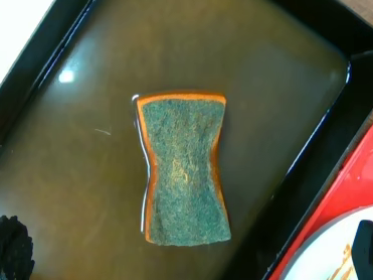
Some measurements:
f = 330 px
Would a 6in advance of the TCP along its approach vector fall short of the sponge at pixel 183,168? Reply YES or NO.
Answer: NO
